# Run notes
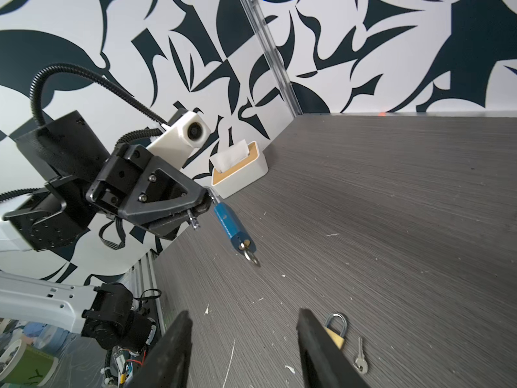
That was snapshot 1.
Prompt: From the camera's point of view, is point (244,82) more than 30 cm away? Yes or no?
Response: yes

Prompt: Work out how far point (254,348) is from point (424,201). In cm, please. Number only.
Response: 35.3

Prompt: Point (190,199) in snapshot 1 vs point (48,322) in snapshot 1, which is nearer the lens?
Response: point (190,199) in snapshot 1

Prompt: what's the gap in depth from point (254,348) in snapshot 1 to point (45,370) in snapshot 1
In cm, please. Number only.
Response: 18.1

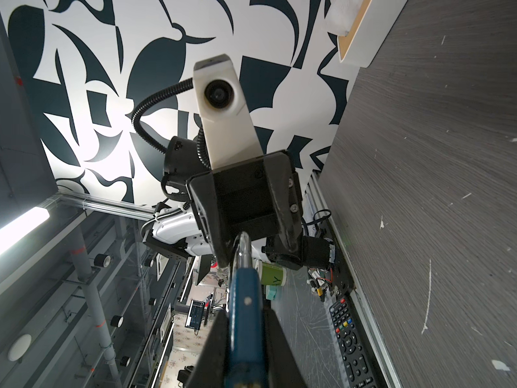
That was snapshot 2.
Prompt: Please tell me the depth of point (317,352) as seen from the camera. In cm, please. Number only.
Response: 46.6

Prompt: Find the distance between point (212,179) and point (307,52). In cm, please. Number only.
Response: 55.4

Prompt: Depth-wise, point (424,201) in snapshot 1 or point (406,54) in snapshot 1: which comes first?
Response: point (424,201) in snapshot 1

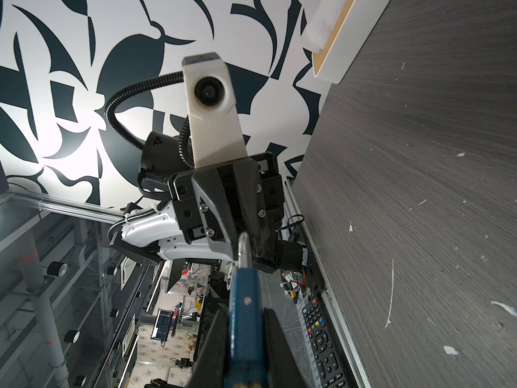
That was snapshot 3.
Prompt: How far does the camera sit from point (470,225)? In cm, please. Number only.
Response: 21.5

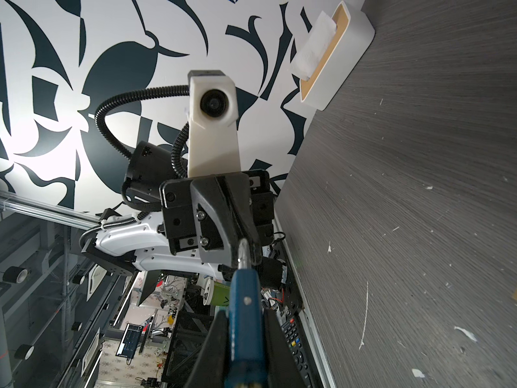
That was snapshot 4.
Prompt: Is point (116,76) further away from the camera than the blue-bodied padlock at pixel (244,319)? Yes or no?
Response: yes

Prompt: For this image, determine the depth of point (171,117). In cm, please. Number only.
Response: 62.3

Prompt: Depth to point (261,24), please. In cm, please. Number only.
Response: 56.8

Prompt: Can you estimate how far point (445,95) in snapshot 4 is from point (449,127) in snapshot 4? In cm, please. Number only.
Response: 4.2

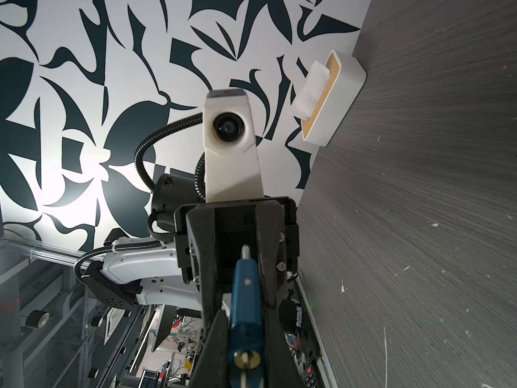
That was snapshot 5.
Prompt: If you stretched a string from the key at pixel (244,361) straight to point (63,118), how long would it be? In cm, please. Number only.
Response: 81.0

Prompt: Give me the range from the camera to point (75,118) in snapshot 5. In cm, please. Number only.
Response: 60.0

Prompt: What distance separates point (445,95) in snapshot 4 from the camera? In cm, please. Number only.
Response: 27.1

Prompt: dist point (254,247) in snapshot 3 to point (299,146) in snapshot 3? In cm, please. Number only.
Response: 63.0

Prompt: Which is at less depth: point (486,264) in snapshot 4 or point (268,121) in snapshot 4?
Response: point (486,264) in snapshot 4

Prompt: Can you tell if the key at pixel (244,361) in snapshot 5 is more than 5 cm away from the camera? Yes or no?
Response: yes

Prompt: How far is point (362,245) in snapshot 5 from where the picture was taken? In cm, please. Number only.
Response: 35.4

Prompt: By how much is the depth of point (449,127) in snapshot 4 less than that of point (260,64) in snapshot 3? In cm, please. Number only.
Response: 34.5

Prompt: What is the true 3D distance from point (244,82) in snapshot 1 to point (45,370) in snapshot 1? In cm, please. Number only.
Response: 96.9

